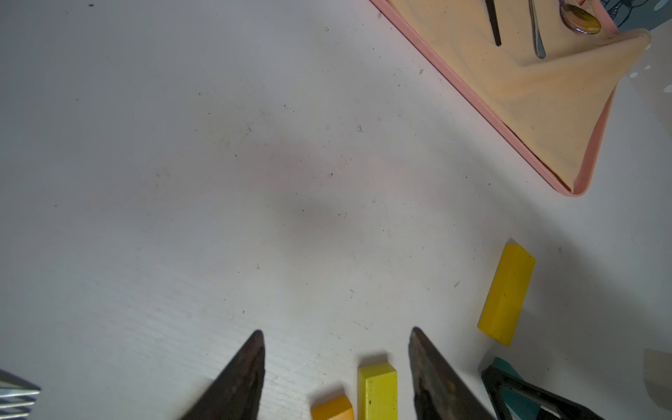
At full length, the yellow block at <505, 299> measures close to 4 inches.
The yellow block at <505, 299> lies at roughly 9 inches from the camera.
